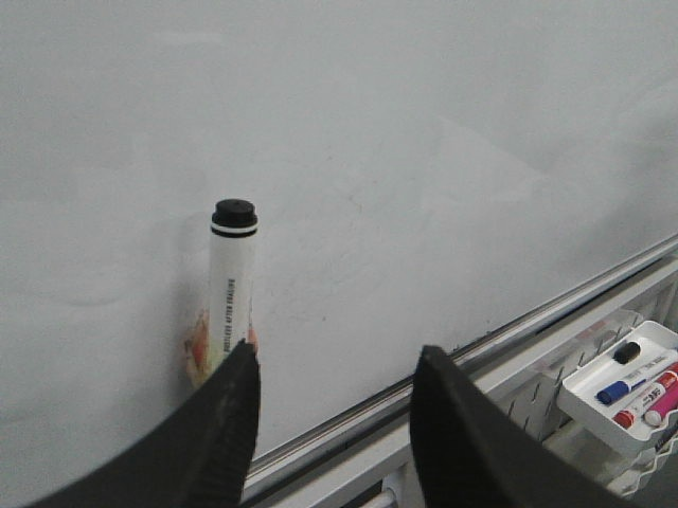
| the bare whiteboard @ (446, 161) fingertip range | 6.9 in |
